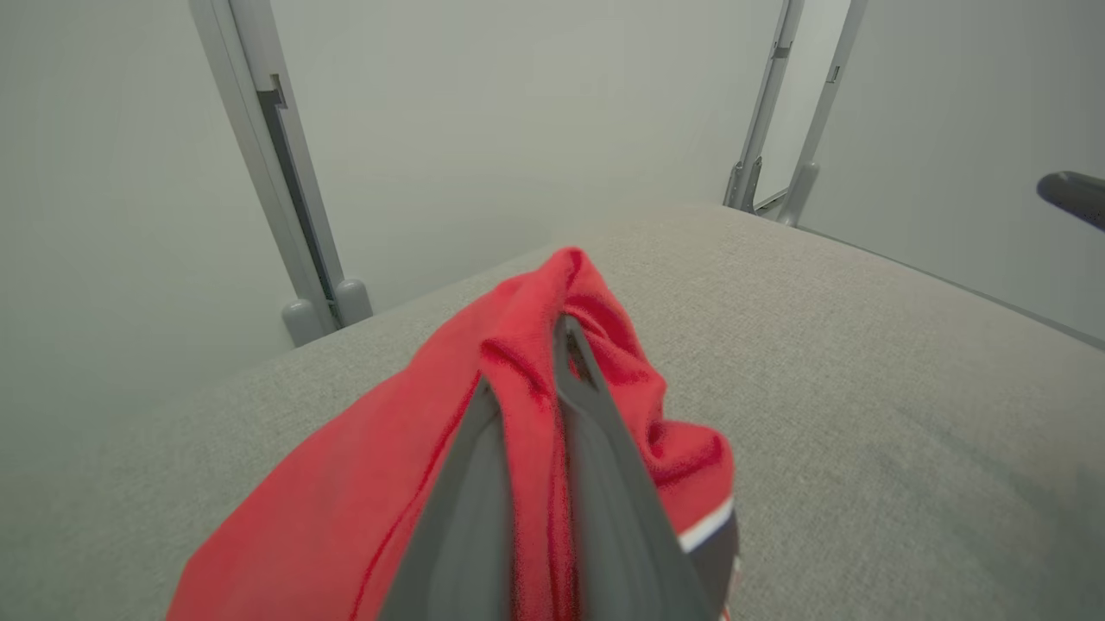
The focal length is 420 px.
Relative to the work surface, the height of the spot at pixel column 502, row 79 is 0.073 metres.
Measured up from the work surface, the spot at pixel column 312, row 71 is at 0.093 metres.
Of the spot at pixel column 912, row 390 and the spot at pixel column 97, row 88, the spot at pixel column 97, row 88 is higher.
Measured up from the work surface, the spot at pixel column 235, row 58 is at 0.108 metres.
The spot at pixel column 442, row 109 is 0.042 metres above the work surface.
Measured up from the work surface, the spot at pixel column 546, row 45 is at 0.115 metres.
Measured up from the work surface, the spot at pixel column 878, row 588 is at 0.000 metres.
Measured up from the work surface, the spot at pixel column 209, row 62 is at 0.106 metres.
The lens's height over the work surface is 0.183 metres.
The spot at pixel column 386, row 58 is 0.102 metres above the work surface.
